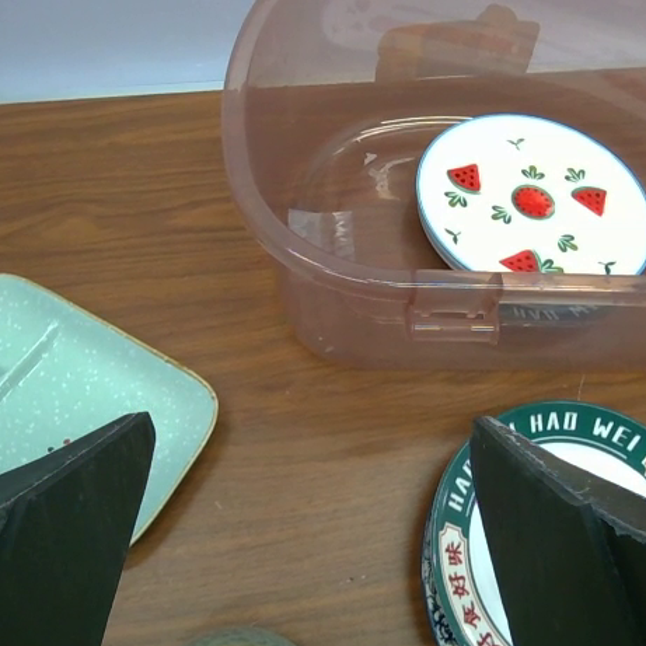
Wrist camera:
Measured from the fingertips, the plate at column 9, row 372 is 314 mm away.
